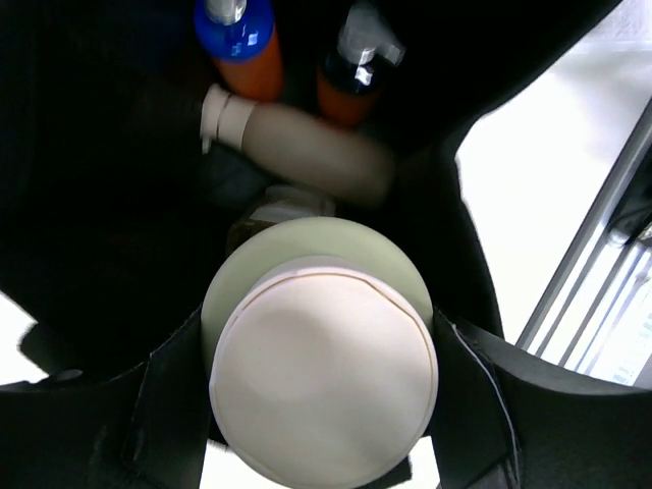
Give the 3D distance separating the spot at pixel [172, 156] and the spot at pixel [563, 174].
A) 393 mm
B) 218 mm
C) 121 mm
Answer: A
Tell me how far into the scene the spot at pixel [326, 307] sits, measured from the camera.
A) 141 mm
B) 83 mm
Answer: B
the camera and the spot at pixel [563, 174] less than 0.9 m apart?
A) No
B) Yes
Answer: B
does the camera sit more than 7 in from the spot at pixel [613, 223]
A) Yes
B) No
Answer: A
